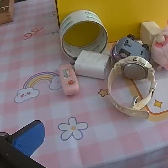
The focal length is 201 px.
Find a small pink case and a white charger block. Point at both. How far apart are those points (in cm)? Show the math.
Small pink case: pixel (69, 79), depth: about 30.0 cm
White charger block: pixel (91, 64), depth: about 31.7 cm
Gap across the image: about 3.9 cm
Depth gap = 31.7 - 30.0 = 1.7 cm
Straight-line distance = sqrt(gap across the image^2 + depth gap^2) = sqrt(3.9^2 + 1.7^2) = 4.3 cm
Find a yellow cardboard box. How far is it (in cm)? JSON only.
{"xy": [118, 5], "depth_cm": 35.7}
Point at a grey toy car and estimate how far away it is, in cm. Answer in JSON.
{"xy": [131, 48], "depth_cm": 31.7}
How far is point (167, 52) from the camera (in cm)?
30.9
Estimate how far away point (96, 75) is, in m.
0.32
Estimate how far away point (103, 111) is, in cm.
27.9
